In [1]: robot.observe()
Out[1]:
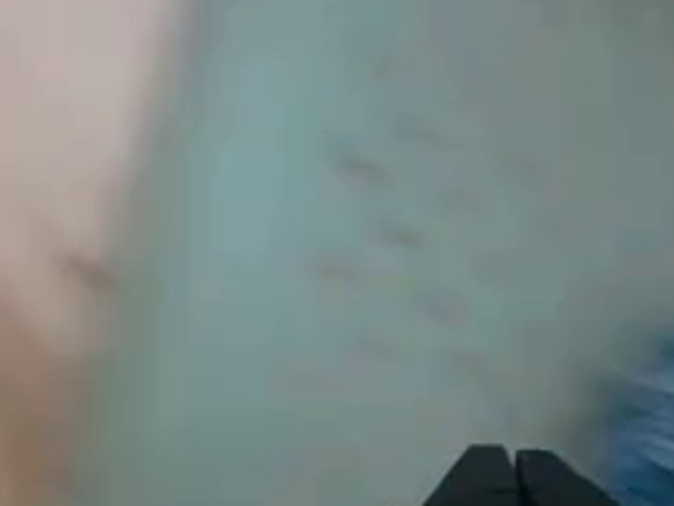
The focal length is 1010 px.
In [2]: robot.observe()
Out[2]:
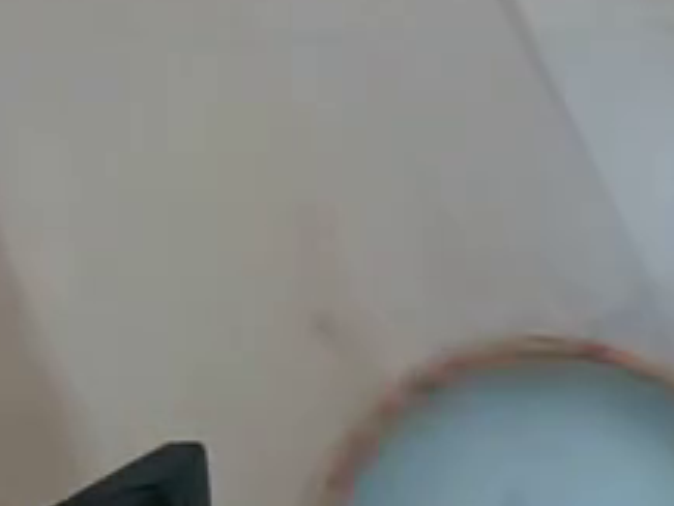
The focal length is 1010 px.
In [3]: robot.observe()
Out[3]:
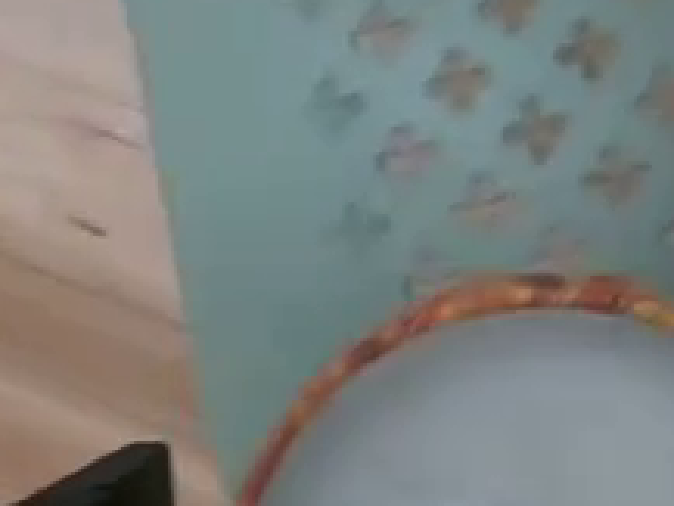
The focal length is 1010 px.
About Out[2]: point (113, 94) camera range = 17.8 cm
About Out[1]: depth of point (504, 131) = 31.6 cm
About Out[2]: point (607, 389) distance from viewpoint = 12.6 cm
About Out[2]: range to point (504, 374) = 12.8 cm
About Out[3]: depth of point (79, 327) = 30.5 cm
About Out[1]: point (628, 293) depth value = 31.4 cm
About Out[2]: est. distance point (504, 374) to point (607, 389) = 1.3 cm
